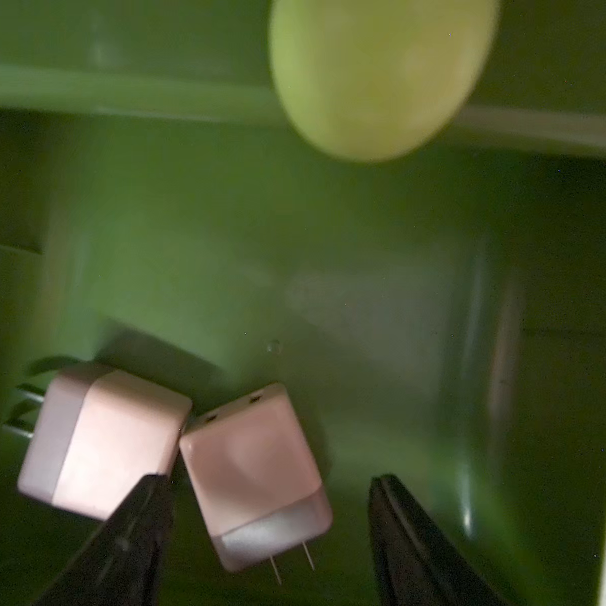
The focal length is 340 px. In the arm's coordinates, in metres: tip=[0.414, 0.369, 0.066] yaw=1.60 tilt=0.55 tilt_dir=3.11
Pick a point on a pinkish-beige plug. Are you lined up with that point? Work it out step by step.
Pinkish-beige plug: pixel (252, 461)
Going straight down, the gripper lands at: (279, 473)
Error right in the picture ≈ -0.009 m
Error up in the picture ≈ 0.003 m
Picture right, in the arm's axes = (cos(yaw), sin(yaw)) = (cos(1.60), sin(1.60)) = (-0.029, 1.000)
Picture up, in the arm's axes = (-sin(yaw), cos(yaw)) = (-1.000, -0.029)
Move = error right × picture right + error up × picture up = -0.009 × (-0.029, 1.000) + 0.003 × (-1.000, -0.029) = (-0.003, -0.009) m
New position = tip + move = (0.414, 0.369) + (-0.003, -0.009) = (0.411, 0.360) m
Length of the move = √((-0.003)² + (-0.009)²) = 0.009 m
Lined up (within 0.02 m)? 0.009 < 0.02, so yes
